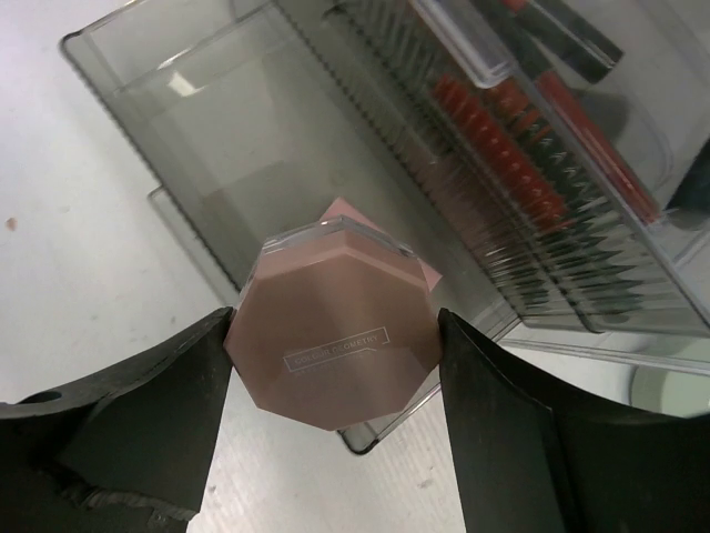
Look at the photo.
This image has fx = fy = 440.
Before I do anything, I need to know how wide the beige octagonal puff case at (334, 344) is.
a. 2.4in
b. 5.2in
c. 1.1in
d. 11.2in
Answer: a. 2.4in
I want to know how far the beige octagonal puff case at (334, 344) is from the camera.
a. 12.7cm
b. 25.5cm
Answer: a. 12.7cm
